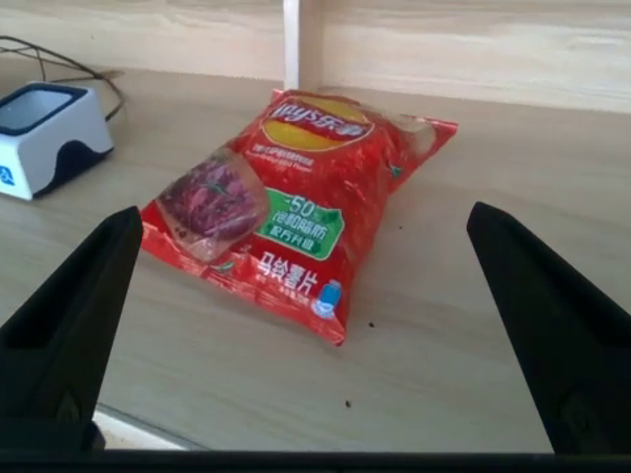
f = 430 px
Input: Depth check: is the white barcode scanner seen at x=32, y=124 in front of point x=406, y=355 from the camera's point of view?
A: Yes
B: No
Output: B
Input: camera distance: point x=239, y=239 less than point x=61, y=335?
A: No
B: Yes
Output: A
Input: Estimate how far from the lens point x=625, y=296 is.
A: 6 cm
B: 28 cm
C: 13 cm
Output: B
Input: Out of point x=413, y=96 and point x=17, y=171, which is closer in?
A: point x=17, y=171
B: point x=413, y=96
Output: A
